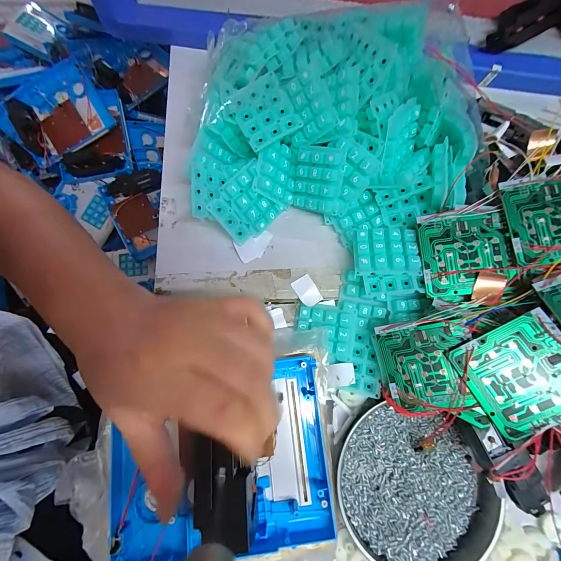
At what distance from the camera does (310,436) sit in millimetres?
236

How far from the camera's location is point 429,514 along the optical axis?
24.2 cm

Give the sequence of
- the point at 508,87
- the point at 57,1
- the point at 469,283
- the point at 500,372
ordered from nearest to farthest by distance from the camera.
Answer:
the point at 500,372 → the point at 469,283 → the point at 508,87 → the point at 57,1

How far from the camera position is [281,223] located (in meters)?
0.296

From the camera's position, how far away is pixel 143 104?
61.5 cm

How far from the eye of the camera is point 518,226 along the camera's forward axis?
234 millimetres

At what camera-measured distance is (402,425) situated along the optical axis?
0.259m

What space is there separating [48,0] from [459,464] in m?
1.191

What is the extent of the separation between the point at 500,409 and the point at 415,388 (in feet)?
0.190

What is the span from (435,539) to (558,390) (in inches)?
6.22

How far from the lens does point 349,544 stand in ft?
0.774

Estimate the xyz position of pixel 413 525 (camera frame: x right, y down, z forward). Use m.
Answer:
(0.112, 0.206, 0.238)

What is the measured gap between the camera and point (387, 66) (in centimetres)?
24.3

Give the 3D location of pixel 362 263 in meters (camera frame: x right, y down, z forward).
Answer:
(0.074, -0.015, 0.256)

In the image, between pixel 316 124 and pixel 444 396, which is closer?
pixel 444 396

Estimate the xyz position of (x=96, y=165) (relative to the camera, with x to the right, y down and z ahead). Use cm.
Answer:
(-34.7, -21.6, 53.1)

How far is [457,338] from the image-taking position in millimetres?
233

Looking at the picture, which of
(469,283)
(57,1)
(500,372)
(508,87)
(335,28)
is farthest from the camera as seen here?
(57,1)

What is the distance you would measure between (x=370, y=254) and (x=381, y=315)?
0.198 ft

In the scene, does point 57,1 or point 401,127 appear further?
point 57,1

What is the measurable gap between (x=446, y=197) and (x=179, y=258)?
0.257 meters

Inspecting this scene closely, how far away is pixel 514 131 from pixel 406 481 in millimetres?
373

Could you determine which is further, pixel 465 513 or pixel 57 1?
pixel 57 1
